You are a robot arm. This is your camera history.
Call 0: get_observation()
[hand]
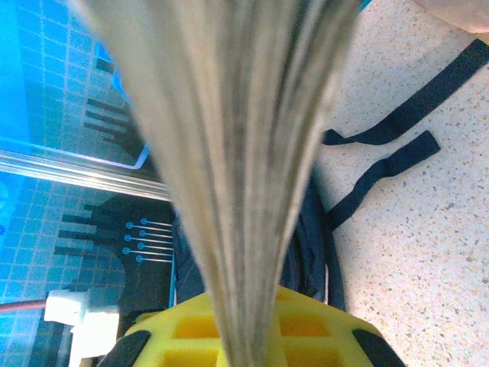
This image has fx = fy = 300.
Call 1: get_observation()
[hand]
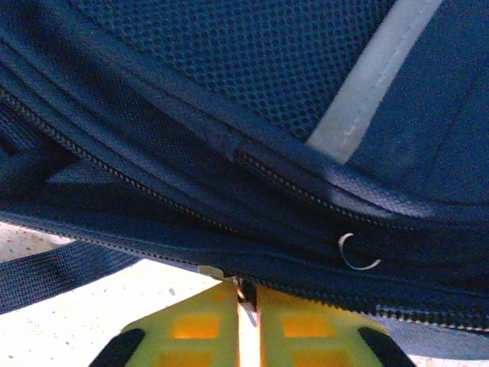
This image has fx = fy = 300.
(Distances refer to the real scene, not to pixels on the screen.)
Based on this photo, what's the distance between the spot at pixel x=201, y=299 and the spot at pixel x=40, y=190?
approximately 7.5 cm
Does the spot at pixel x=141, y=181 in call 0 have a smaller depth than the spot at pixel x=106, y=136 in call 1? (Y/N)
N
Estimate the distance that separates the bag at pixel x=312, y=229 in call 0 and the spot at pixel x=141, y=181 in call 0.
approximately 68.5 cm
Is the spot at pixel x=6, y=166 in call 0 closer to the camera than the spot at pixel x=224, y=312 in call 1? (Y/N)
N
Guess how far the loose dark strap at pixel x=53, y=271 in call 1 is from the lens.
approximately 16.1 cm
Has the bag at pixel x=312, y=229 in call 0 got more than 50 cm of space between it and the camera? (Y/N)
N
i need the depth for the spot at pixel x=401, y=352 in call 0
approximately 25.7 cm
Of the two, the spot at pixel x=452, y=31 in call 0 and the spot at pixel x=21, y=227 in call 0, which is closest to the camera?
the spot at pixel x=452, y=31 in call 0
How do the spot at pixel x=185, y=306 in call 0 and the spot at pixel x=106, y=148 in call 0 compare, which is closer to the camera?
the spot at pixel x=185, y=306 in call 0
